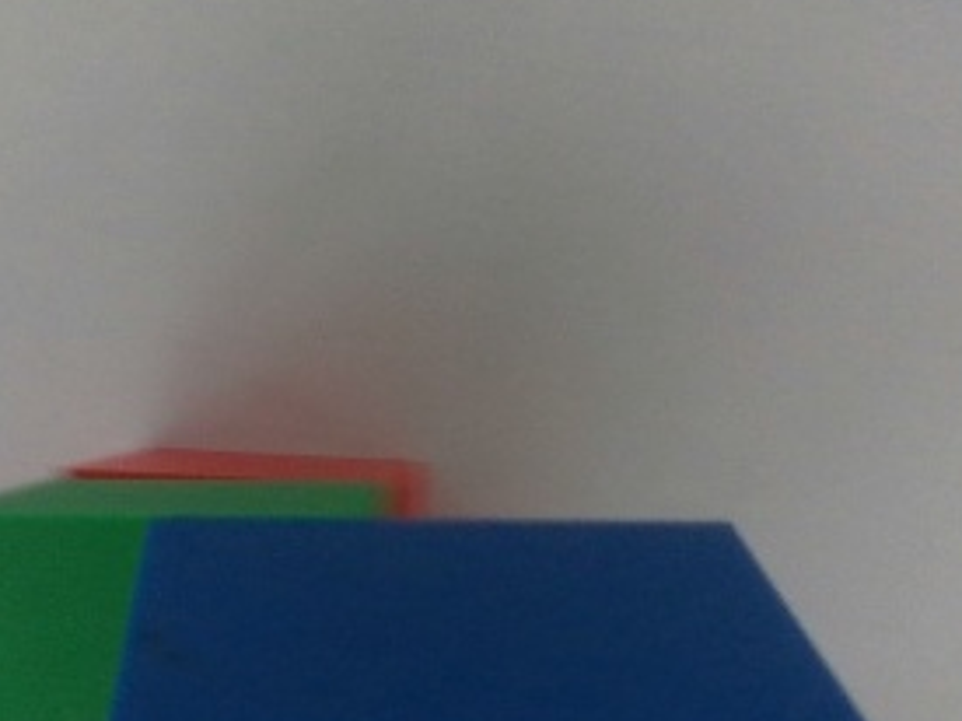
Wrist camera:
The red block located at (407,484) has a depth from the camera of 26.9 cm.
